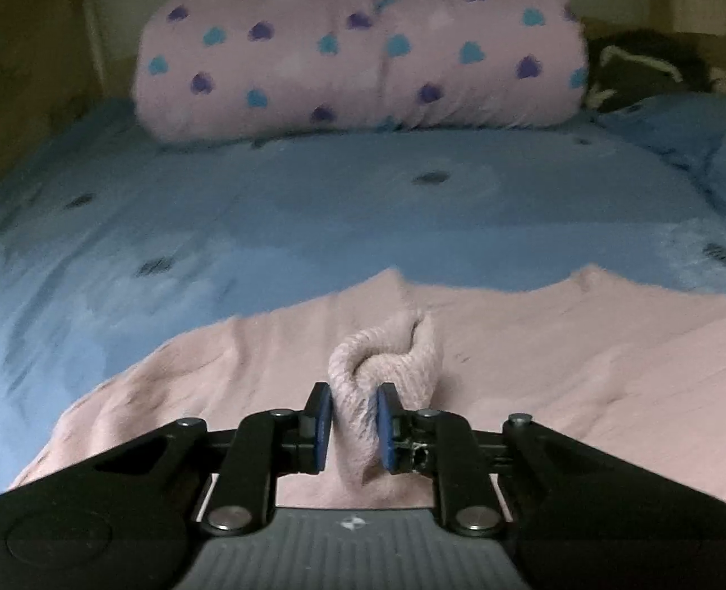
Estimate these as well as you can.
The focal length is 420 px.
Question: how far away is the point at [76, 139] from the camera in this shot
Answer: 97.5 centimetres

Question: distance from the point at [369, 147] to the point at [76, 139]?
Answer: 94.7 centimetres

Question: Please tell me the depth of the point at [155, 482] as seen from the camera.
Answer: 6.5 centimetres

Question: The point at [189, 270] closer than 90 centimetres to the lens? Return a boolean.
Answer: true

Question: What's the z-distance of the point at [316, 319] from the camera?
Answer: 30.1 centimetres

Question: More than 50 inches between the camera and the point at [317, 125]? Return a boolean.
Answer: false

